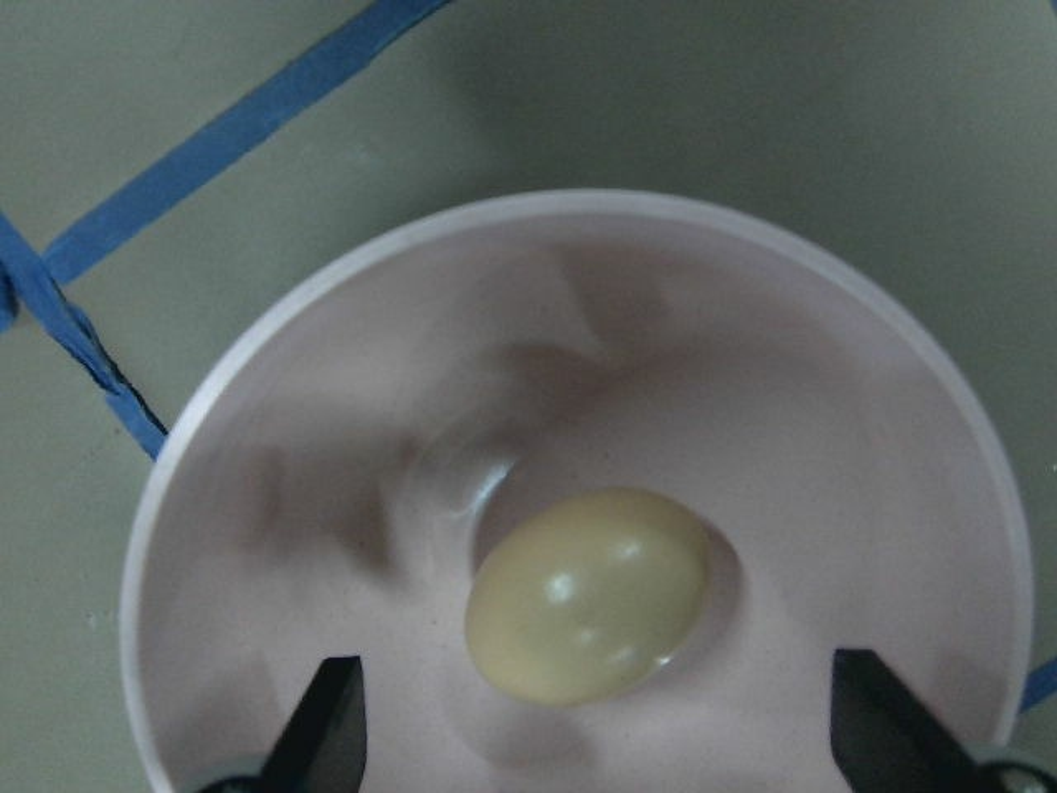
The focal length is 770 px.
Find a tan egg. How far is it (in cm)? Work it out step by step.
Pixel: (590, 593)
Edges: (471, 656), (707, 538)
Size in the image = sqrt((707 - 471)**2 + (656 - 538)**2) = 264 px
Physical size ~ 5.8 cm
Depth = focal length * physical size / size in the image = 770 * 5.8 / 264 = 16.9 cm
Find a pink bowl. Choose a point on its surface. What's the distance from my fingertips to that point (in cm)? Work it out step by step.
Where the fingertips would meet: at (592, 674), depth ~ 16.0 cm
Pink bowl: at (329, 413), depth ~ 15.0 cm
Ahead = object depth - fingertip depth = 15.0 - 16.0 = -1.0 cm
Right of the fingertips ~ -5.2 cm
Down from the fingertips ~ -5.5 cm
Total distance = sqrt(ahead**2 + right**2 + down**2) = sqrt((-1.0)**2 + (-5.2)**2 + (-5.5)**2) = 7.6 cm
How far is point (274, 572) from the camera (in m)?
0.154
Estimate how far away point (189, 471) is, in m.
0.119
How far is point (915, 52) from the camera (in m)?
0.180
